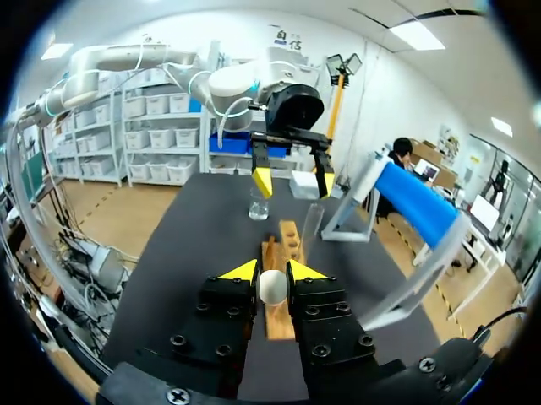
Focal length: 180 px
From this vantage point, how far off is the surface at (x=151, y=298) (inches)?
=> Approximately 9.6 in.
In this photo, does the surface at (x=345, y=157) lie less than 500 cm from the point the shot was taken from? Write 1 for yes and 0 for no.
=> 1
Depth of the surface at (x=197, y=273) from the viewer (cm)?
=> Approximately 33.1 cm.
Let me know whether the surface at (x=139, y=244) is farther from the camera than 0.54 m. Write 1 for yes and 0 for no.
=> 1
